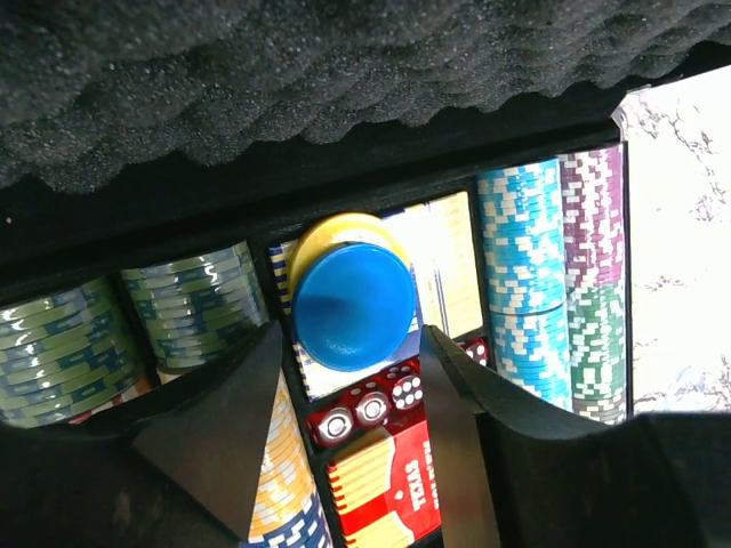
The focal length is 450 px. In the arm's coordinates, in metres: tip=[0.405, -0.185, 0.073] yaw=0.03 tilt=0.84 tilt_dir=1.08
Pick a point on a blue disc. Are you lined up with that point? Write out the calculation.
Blue disc: pixel (352, 306)
Where the gripper would land if it went straight down: (328, 323)
Offset right in the image ≈ 0.009 m
Offset up in the image ≈ 0.005 m
Image right, in the arm's axes = (cos(yaw), sin(yaw)) = (cos(0.03), sin(0.03)) = (1.000, 0.030)
Image up, in the arm's axes = (-sin(yaw), cos(yaw)) = (-0.030, 1.000)
Move = offset right * image right + offset up * image up = 0.009 * (1.000, 0.030) + 0.005 * (-0.030, 1.000) = (0.009, 0.005) m
Goal = tip + move = (0.405, -0.185) + (0.009, 0.005) = (0.414, -0.180) m
Length of the move = sqrt(0.009^2 + 0.005^2) = 0.010 m
Lined up (within 0.02 m)? 0.010 < 0.02, so yes
